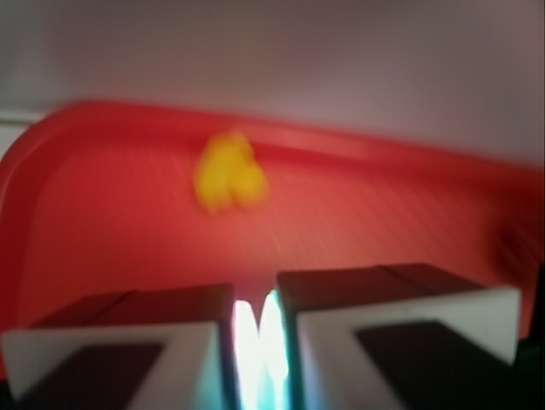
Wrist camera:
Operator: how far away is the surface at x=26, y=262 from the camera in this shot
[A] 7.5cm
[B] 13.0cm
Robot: B
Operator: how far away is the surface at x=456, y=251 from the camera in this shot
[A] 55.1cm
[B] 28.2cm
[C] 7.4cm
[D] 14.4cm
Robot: D
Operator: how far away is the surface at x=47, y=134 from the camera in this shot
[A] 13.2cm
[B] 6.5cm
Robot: A
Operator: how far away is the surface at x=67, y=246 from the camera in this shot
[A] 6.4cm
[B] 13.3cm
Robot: B
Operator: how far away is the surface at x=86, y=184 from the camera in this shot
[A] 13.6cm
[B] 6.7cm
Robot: A
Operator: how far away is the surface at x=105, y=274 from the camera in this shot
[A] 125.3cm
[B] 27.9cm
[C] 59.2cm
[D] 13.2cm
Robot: D
